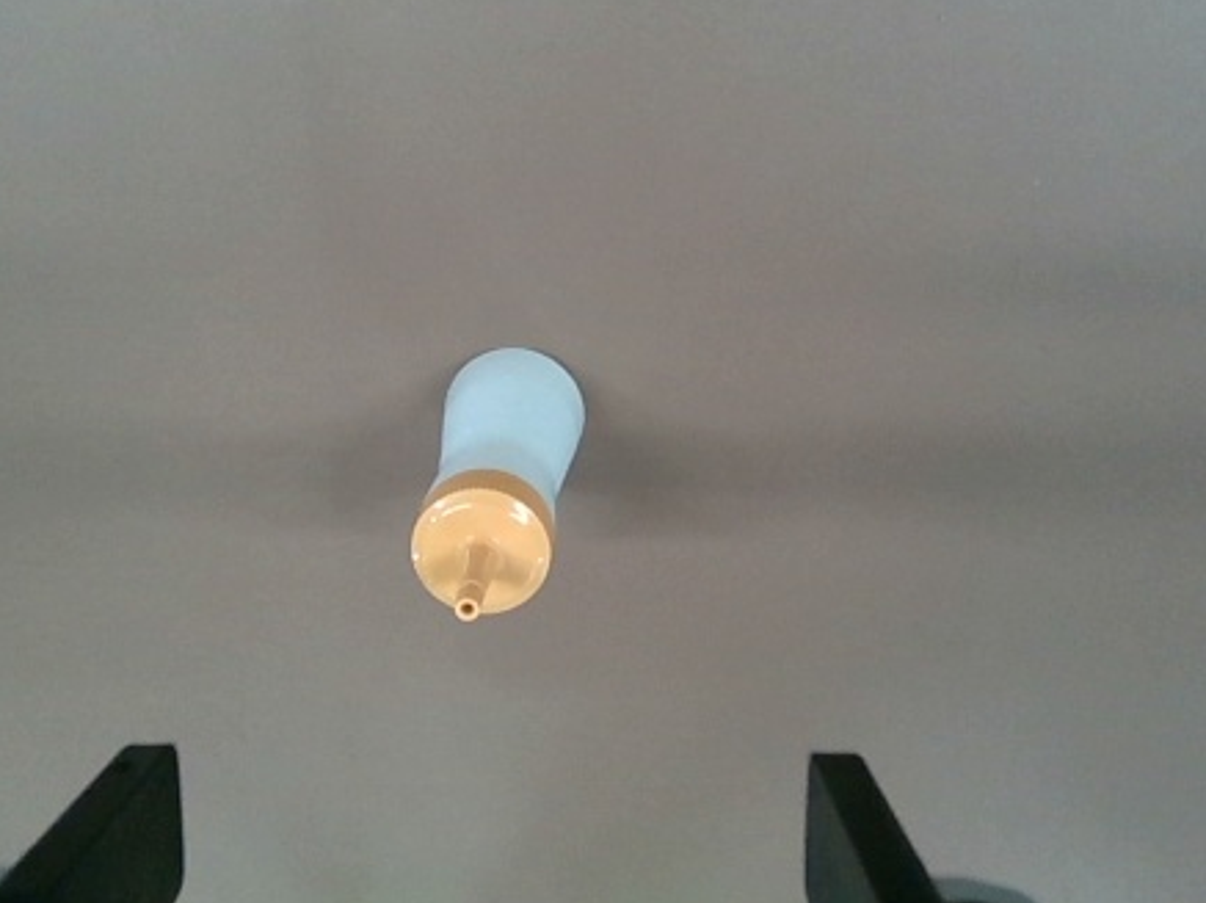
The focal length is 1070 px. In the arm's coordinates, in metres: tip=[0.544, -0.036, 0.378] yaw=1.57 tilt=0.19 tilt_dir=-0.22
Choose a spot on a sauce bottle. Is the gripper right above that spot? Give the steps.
Sauce bottle: at (500, 479)
Going straight down, the gripper lands at: (573, 280)
Gap right in the picture ≈ -0.025 m
Gap up in the picture ≈ -0.049 m
Picture right, in the arm's axes = (cos(yaw), sin(yaw)) = (cos(1.57), sin(1.57)) = (0.001, 1.000)
Picture up, in the arm's axes = (-sin(yaw), cos(yaw)) = (-1.000, 0.001)
Move = gap right · picture right + gap up · picture up = -0.025 · (0.001, 1.000) + (-0.049) · (-1.000, 0.001) = (0.049, -0.025) m
New position = tip + move = (0.544, -0.036) + (0.049, -0.025) = (0.593, -0.061) m
Length of the move = √(0.049² + (-0.025)²) = 0.055 m
Lined up (within 0.02 m)? 0.055 ≥ 0.02, so no
